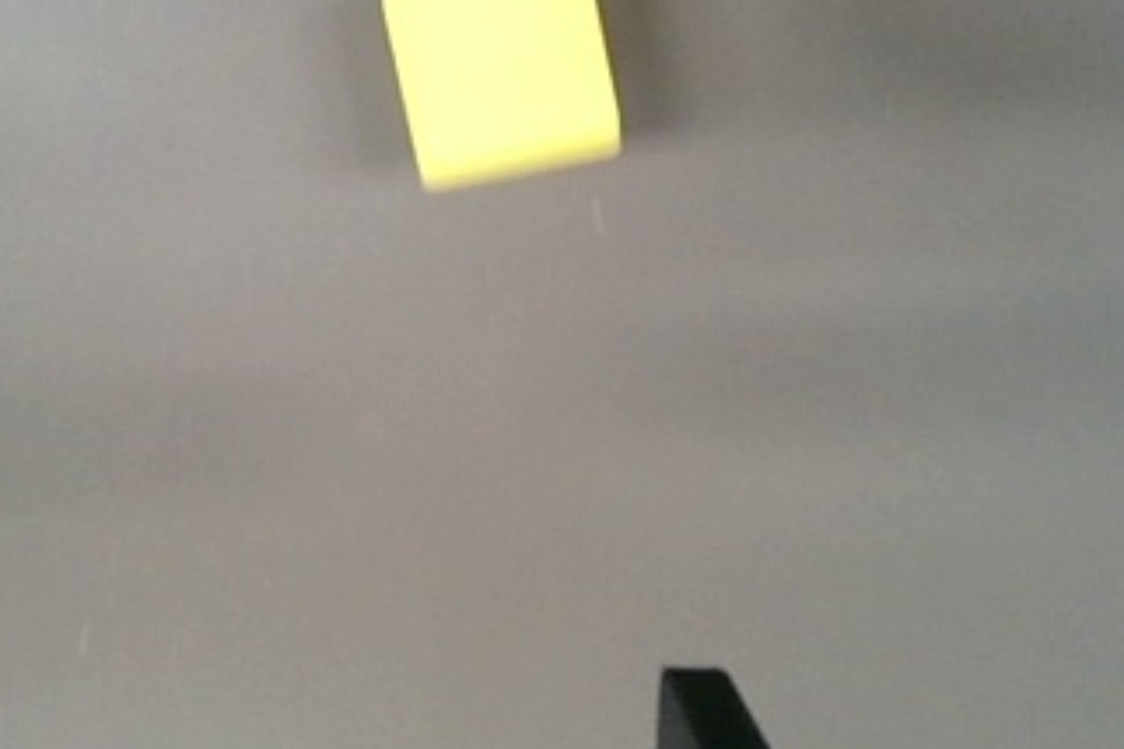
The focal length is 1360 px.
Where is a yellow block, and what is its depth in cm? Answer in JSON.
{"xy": [498, 26], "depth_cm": 31.6}
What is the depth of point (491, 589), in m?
0.408
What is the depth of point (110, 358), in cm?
40.6
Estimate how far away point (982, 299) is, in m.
0.372
